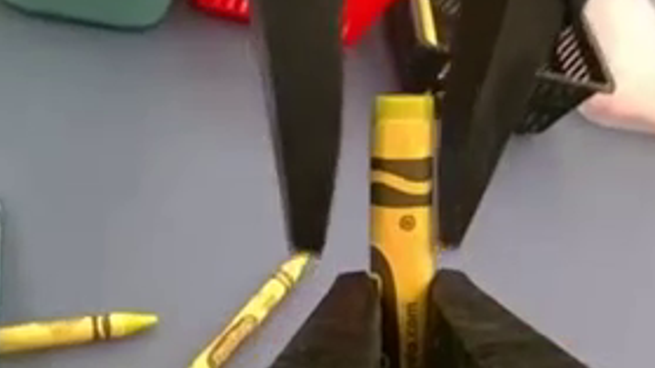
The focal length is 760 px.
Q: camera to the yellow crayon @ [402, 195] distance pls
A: 10.1 cm.
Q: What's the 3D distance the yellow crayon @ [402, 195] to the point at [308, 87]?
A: 1.9 cm.
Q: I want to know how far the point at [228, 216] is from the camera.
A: 33.1 cm.
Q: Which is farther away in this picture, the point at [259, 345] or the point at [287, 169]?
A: The point at [259, 345].
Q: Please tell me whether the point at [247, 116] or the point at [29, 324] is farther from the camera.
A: The point at [247, 116].
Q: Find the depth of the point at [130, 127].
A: 34.6 cm.
